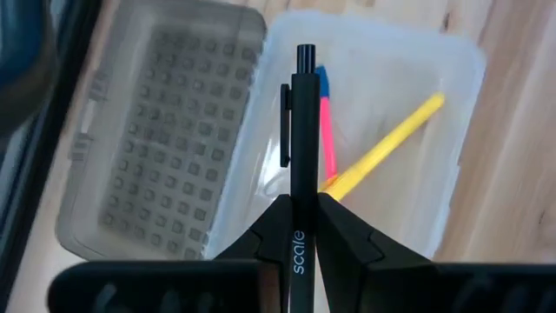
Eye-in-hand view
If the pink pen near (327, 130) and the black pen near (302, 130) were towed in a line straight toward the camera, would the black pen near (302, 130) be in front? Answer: yes
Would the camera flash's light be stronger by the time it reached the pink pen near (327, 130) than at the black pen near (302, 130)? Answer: no
